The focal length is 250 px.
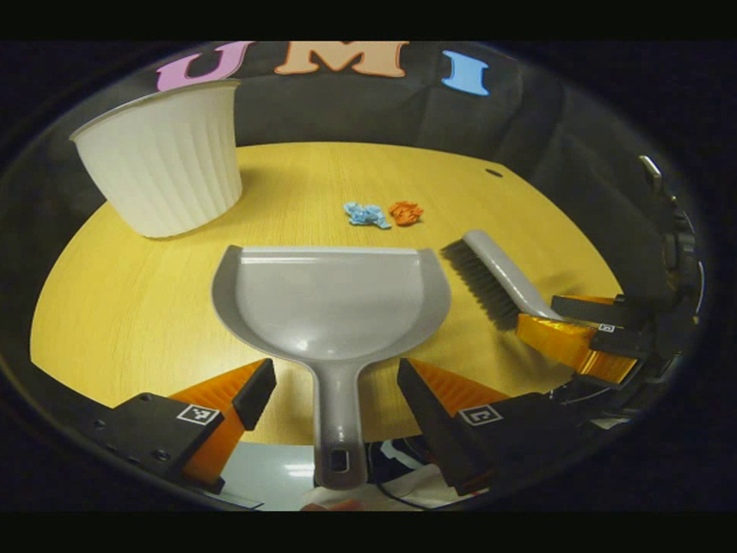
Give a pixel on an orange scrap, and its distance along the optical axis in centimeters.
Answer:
[405,212], 38.4 centimeters

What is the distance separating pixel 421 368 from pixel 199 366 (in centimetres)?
20.5

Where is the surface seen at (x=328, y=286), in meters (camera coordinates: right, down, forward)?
(-0.043, 0.012, 0.259)

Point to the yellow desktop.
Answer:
(140,307)

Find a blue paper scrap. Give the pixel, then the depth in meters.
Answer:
[367, 214], 0.363 meters

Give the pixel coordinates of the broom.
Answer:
(490, 273)

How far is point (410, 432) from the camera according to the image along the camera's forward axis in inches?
7.12

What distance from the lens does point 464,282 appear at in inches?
12.30

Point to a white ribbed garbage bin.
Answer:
[167,157]

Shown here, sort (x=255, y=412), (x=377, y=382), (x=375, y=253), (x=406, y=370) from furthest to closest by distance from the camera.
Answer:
(x=375, y=253), (x=377, y=382), (x=406, y=370), (x=255, y=412)

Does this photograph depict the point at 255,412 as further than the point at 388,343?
No

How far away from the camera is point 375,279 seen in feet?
0.897

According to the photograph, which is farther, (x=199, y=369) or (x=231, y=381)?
(x=199, y=369)

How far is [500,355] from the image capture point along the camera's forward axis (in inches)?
9.69

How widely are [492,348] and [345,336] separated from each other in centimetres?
17.6

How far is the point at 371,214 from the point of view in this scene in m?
0.362

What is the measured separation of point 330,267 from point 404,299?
9.3 cm

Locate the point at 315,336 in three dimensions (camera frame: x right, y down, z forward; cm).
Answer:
(-5.0, 6.5, 22.3)

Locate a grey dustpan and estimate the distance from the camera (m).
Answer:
(331, 303), 0.248 m

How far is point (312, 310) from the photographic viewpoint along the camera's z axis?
23.9 cm

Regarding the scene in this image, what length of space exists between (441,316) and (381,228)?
0.659 ft

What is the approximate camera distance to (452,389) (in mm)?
105

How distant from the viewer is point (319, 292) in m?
0.254
